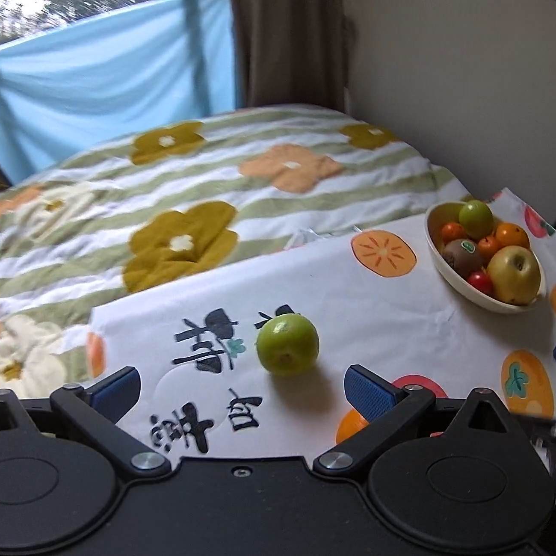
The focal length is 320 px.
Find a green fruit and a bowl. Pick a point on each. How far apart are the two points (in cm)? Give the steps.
Green fruit: at (288, 344), depth ≈ 24.2 cm
Bowl: at (462, 285), depth ≈ 28.1 cm
Offset across the image ≈ 20.5 cm
Depth offset = 28.1 − 24.2 = 3.9 cm
Straight-line distance = √(offset across the image² + depth offset²) = √(20.5² + 3.9²) = 20.9 cm
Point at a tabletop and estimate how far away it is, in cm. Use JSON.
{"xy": [376, 308], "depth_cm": 30.5}
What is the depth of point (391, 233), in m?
0.376
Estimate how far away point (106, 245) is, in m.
0.691
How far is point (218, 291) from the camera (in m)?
0.335
